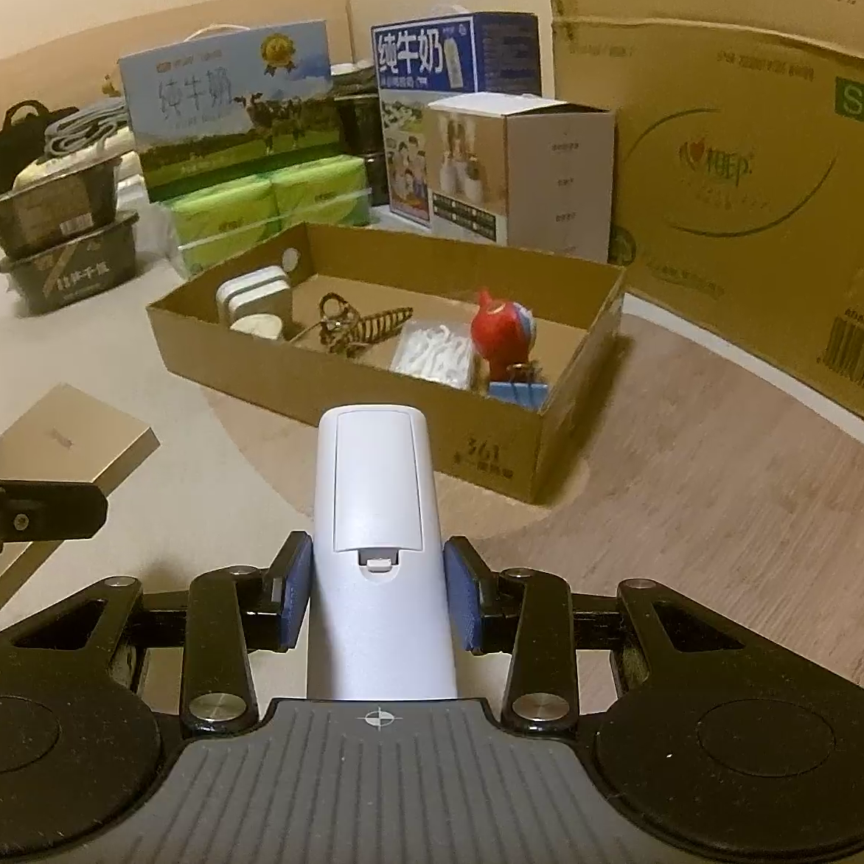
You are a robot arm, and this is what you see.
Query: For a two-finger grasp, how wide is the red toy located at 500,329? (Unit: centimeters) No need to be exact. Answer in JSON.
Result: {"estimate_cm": 4}
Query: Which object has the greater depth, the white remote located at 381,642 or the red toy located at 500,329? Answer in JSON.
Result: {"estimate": "red toy"}
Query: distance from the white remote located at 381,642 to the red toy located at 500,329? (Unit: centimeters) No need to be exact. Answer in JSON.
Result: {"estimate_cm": 26}
